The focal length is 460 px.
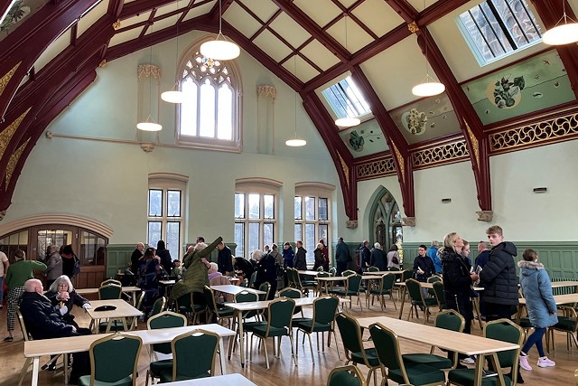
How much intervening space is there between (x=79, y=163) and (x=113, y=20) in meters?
4.79

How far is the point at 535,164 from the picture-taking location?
404 inches

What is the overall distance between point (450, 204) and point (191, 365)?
9969 millimetres

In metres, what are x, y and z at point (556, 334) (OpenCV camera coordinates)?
(4.47, 2.35, 7.71)

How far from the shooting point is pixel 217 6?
13.4 metres

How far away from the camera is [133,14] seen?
982 centimetres

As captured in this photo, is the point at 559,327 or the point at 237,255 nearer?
the point at 559,327

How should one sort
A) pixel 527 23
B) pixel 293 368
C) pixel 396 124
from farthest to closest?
pixel 396 124
pixel 527 23
pixel 293 368

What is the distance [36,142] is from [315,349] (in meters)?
8.97

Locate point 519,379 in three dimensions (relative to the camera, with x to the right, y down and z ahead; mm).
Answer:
(2569, 2072, 5137)

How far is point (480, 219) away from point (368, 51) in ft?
16.7

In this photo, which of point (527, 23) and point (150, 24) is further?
point (150, 24)

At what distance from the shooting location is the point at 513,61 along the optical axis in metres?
9.59

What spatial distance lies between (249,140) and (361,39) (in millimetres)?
4800

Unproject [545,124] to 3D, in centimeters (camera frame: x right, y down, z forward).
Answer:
(557, -149, 1001)

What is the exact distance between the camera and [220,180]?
14141 millimetres

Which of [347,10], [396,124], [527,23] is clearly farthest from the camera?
[396,124]

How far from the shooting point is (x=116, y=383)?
3854 millimetres

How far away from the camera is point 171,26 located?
43.5 feet

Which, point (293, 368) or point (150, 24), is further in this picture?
point (150, 24)

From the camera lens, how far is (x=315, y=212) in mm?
16250

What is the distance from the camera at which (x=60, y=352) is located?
376cm

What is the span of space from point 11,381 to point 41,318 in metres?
1.16
